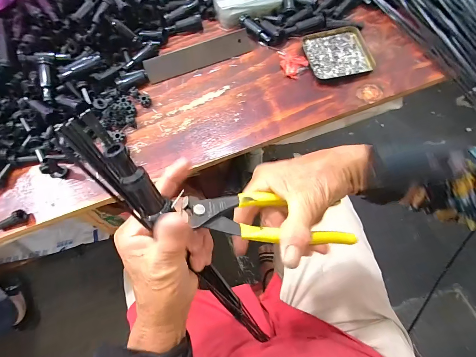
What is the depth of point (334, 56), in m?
0.415
